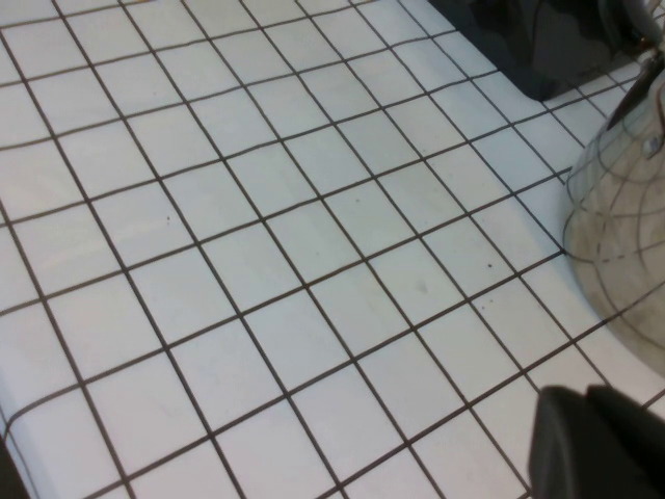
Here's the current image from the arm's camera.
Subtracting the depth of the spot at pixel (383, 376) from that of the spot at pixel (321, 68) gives one hundred one millimetres.
